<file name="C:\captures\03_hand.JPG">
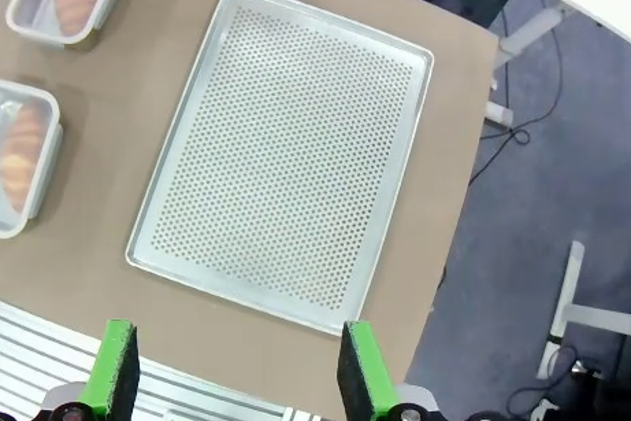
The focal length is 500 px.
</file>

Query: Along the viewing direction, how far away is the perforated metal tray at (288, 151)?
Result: 63.7 cm
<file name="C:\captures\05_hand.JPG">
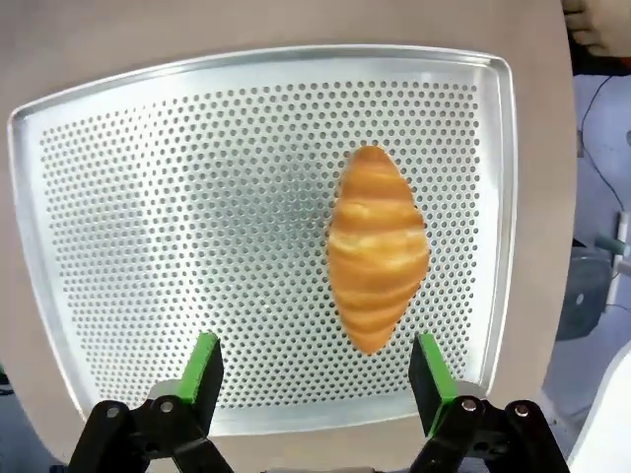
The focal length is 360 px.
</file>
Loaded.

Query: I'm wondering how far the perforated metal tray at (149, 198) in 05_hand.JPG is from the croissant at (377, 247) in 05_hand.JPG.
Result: 16.5 cm
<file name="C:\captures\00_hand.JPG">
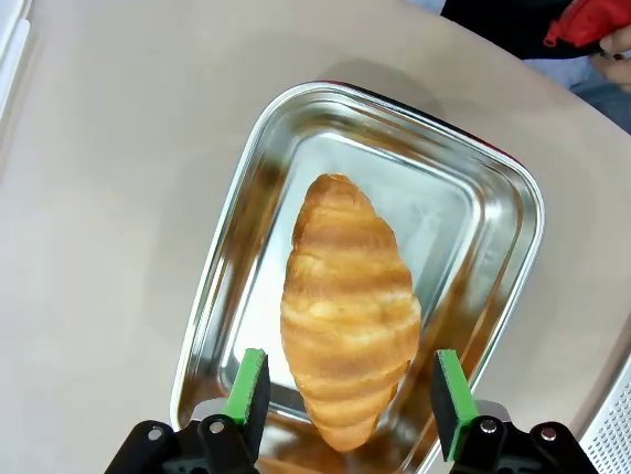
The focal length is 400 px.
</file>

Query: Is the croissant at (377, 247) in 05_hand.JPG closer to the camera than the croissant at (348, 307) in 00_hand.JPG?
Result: no
